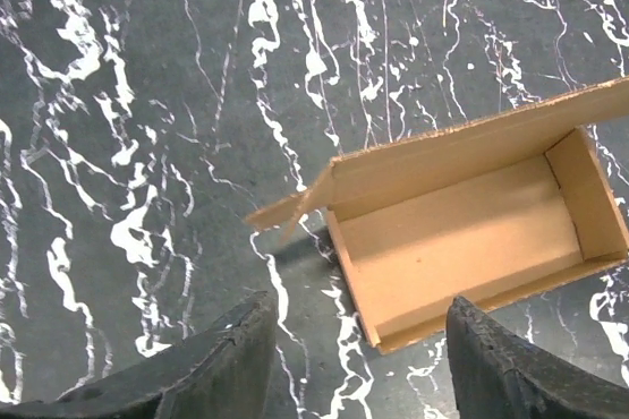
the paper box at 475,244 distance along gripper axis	14.9cm
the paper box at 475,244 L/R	right
